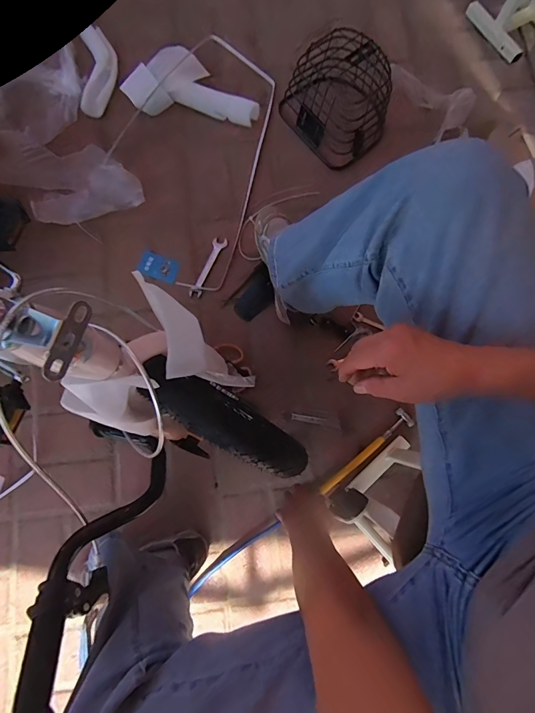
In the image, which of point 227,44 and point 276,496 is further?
point 227,44

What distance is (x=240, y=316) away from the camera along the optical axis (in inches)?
32.17

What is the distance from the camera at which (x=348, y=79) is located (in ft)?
2.877

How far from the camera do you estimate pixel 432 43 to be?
981mm

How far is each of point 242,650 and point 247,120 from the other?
0.982 metres

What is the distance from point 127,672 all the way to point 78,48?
49.00 inches

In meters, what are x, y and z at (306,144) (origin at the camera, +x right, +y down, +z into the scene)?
(0.095, -0.515, 0.918)

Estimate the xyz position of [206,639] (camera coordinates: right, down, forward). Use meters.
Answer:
(-0.065, 0.302, 0.404)

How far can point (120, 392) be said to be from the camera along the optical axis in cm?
42.1

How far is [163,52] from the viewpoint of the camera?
0.902 m

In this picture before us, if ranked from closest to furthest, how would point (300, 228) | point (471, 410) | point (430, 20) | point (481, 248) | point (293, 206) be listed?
point (481, 248), point (471, 410), point (300, 228), point (293, 206), point (430, 20)

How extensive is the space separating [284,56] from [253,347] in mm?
760

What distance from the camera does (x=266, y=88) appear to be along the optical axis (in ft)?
3.069

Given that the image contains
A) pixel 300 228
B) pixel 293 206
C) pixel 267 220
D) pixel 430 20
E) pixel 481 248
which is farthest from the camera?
pixel 430 20

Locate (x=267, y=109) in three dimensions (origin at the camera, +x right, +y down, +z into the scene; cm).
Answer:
(-0.1, -60.9, 93.3)

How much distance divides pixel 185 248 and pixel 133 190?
16.1 centimetres

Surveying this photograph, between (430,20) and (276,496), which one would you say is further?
(430,20)

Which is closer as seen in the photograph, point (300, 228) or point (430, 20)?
point (300, 228)

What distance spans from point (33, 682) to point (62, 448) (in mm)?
459

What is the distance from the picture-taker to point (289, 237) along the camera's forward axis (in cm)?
62.2

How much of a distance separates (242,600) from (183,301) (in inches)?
23.91

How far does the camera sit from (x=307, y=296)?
646 millimetres

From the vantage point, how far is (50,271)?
79.2 centimetres
